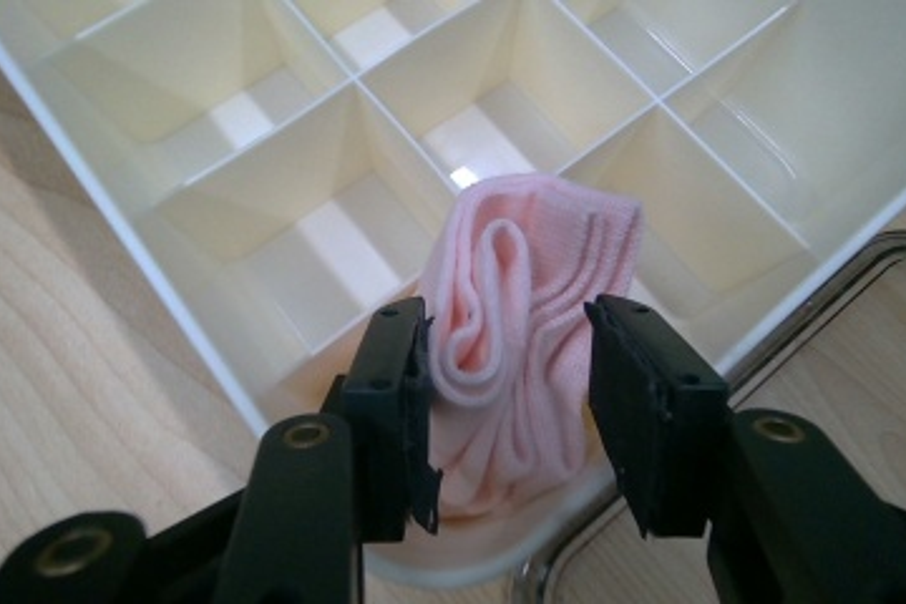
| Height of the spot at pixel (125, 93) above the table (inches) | 1 |
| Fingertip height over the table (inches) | 3 |
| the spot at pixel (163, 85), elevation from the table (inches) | 1 |
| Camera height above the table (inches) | 7 |
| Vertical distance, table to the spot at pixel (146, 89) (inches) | 1 |
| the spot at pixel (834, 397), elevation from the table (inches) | 0 |
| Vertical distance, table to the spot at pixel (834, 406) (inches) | 0 |
